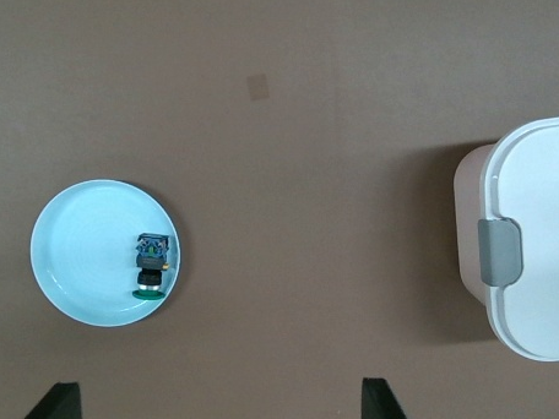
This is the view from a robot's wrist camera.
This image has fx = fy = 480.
- Between the surface at (516,290) and the light blue plate at (85,265), which is further from where the shot was taken?
- the light blue plate at (85,265)
- In this picture, how far from the camera is the surface at (33,393)? Report lengths in cm.
- around 60.5 centimeters
- What depth does the camera see the surface at (232,38) at? Report lengths in cm.
- around 57.0 centimeters
- How far into the scene is the surface at (501,121), counting from the camera? Report lengths in cm.
- around 59.9 centimeters
- How far away from the viewer does the surface at (441,260) sit? Report lengths in cm.
- around 61.4 centimeters
- Estimate the distance between the camera and the surface at (410,355). Report lengths in cm.
- around 62.5 centimeters
- What's the depth of the surface at (106,366) in this frame? Report lengths in cm.
- around 60.6 centimeters
